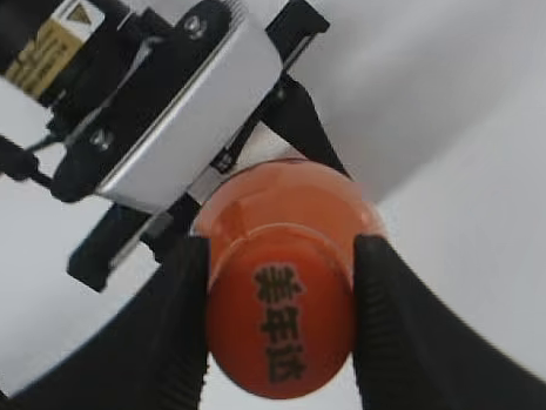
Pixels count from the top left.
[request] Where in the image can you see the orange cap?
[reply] x=281, y=281
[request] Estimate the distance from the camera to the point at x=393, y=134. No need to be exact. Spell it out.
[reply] Three hundred forty-three millimetres.
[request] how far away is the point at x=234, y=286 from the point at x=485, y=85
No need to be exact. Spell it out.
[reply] Two hundred seventy-seven millimetres.
